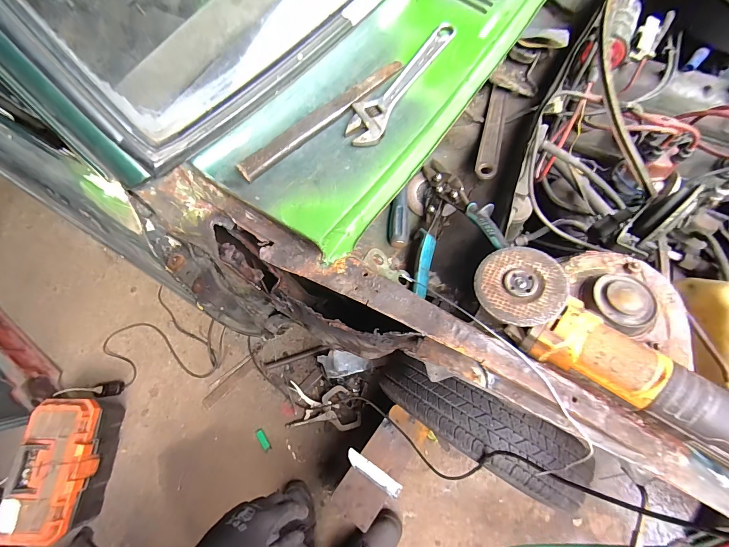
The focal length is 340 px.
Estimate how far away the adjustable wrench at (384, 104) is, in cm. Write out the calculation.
Opposite edges: (443, 23), (356, 146)
Physical size across the line of sight ≈ 17.6 cm
Size in the image = sqrt((443 - 356)^2 + (146 - 23)^2) = 151 px
Distance from the camera = focal length * physical size / size in the image = 340 * 17.6 / 151 = 39.6 cm
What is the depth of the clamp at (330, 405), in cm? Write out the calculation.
Opposite edges: (289, 388), (358, 394)
Physical size across the line of sight ≈ 24.3 cm
Size in the image = sqrt((358 - 289)^2 + (394 - 388)^2) = 69 px
Distance from the camera = focal length * physical size / size in the image = 340 * 24.3 / 69 = 119.7 cm
